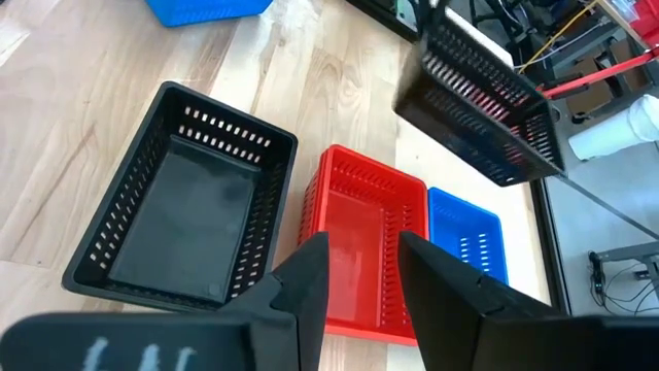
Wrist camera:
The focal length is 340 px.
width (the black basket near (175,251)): 111 mm
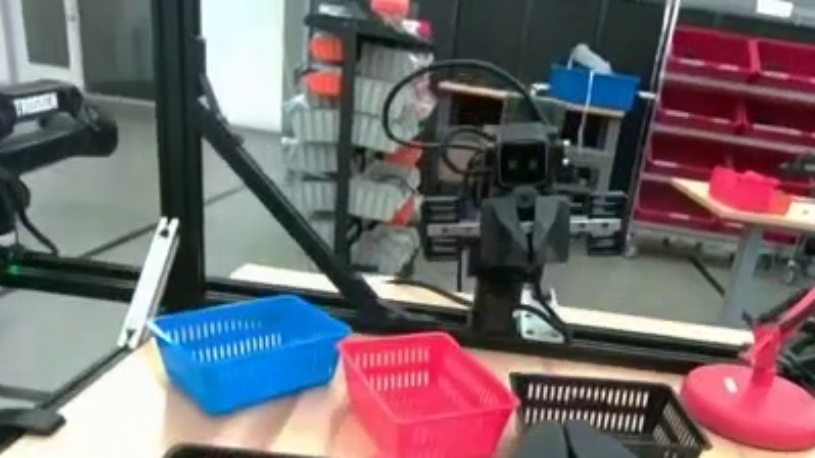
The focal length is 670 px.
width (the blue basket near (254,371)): 159 mm
